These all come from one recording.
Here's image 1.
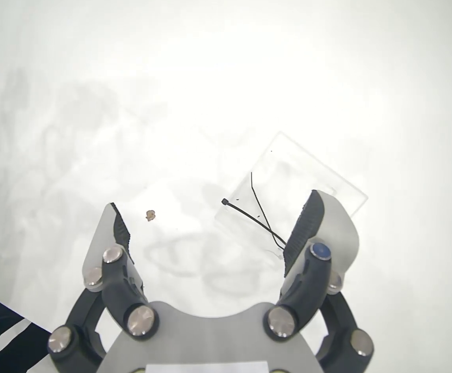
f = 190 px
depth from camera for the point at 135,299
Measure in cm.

Depth: 6.4 cm.

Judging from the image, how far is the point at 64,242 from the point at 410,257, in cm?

I'd say 40.7 cm.

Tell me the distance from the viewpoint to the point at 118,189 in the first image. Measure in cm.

It's roughly 22.0 cm from the lens.

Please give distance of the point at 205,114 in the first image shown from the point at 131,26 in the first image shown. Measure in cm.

My estimate is 12.8 cm.

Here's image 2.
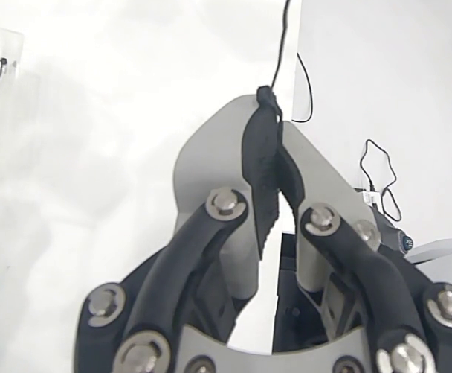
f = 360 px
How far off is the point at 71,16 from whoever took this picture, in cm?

About 29.5 cm.

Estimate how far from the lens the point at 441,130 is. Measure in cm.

Depth: 238.9 cm.

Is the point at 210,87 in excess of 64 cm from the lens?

no

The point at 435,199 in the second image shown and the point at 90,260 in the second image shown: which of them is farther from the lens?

Farther: the point at 435,199 in the second image shown

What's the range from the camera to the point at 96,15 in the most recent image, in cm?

It's about 30.8 cm away.

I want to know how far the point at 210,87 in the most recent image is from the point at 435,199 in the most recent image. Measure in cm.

That's roughly 224.4 cm.

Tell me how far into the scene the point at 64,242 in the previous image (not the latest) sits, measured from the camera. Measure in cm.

That's 23.3 cm.

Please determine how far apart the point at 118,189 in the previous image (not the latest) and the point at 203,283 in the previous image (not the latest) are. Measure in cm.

Straight line: 14.9 cm.

